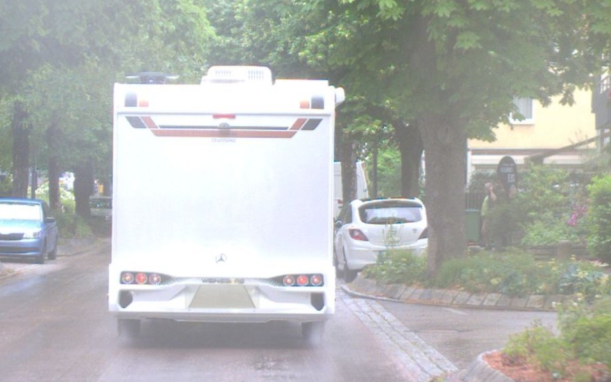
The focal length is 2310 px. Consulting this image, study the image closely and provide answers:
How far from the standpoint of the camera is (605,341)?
18175mm

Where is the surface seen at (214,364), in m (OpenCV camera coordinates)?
(-0.89, 1.67, 22.35)

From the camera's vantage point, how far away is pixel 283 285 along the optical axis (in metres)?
22.4

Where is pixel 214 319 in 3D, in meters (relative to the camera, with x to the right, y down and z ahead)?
(-0.88, 1.24, 22.39)

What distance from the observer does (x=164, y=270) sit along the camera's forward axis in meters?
22.4

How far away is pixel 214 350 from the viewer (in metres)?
22.4

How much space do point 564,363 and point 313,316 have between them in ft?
19.5

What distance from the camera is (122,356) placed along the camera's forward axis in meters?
21.4

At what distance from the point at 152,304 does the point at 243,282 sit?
0.91m

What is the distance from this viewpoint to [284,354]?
73.7 feet

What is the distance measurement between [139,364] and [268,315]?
86.5 inches

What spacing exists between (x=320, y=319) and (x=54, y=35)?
59.9 feet

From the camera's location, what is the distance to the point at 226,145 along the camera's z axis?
2247 centimetres

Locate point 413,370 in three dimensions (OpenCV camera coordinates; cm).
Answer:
(95, 156, 2022)

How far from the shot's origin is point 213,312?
22.4m

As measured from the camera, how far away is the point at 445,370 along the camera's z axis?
20.5 meters

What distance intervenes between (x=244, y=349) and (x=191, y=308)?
0.67 m
